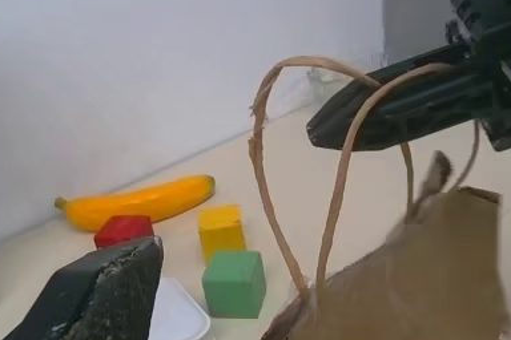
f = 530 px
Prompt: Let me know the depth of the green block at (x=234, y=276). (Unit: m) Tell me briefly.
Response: Maybe 0.417 m.

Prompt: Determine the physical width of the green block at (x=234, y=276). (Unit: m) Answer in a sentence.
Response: My estimate is 0.053 m.

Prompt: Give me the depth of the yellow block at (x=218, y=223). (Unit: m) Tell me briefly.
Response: Estimated at 0.491 m.

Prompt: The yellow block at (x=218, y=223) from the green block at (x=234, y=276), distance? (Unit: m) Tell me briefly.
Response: Straight line: 0.088 m.

